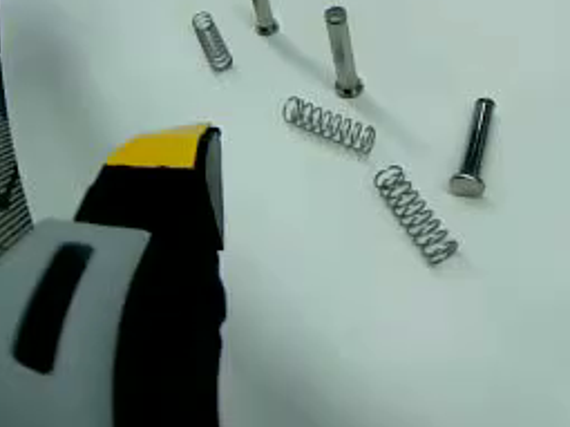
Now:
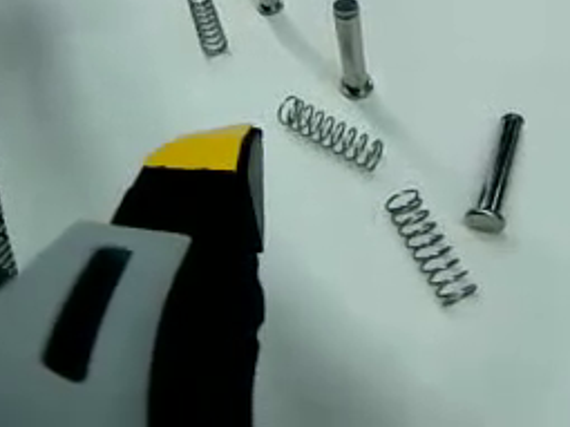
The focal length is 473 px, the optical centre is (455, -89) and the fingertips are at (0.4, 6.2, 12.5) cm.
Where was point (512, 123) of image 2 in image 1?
[485, 105]
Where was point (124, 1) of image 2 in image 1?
[133, 33]
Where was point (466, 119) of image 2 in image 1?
[446, 103]
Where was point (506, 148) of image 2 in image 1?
[481, 127]
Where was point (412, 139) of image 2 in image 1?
[399, 125]
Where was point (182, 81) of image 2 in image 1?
[196, 95]
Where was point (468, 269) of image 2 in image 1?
[448, 230]
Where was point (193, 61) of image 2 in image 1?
[203, 78]
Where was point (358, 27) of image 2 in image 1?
[347, 33]
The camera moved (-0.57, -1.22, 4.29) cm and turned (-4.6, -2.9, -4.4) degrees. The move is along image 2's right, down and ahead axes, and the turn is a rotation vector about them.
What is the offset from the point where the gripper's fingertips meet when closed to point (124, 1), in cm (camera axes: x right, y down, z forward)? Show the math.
Match in image 1: (133, 33)
Lens distortion: too large to triangulate
Depth ~ 26.1 cm
Right of the camera ~ -22.6 cm
Down from the camera ~ 6.1 cm
Offset = (right, down, depth) - fingertips = (-22.6, 6.1, 26.1) - (0.4, 6.2, 12.5) = (-23.0, -0.1, 13.6) cm
Between the fingers? no
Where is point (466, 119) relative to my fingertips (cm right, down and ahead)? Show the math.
Match in image 1: (446, 103)
Lens distortion: large, but it mostly cancels out here
With the camera's turn undone = (446, 103) rotated by (4.6, 2.9, 4.4) degrees = (457, 60)
Disparity in y = 60 - 119 = -59 px
Pixels from centre = 60 - (-89) = 149 px
Depth = (focal length * move down - pixels from centre * move ahead) / disparity = (473 * (-1.22) - 149 * 4.29) / (-59) = (-577.06 - 639.21) / (-59) = -1216.27 / (-59) = 20.6 cm
Right of the camera ~ 0.5 cm
Down from the camera ~ 9.8 cm
Offset = (right, down, depth) - fingertips = (0.5, 9.8, 20.6) - (0.4, 6.2, 12.5) = (0.1, 3.6, 8.1) cm
Between the fingers? no
